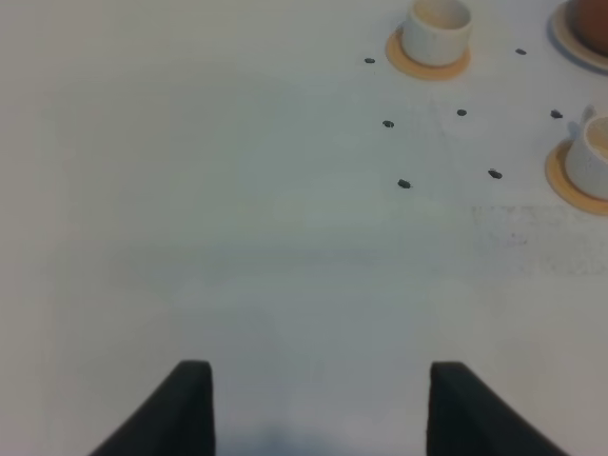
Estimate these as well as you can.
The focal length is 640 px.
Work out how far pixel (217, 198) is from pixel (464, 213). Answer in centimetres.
15.4 centimeters.
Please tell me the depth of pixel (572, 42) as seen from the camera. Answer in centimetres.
50.3 centimeters.
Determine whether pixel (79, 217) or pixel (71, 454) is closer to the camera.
Pixel (71, 454).
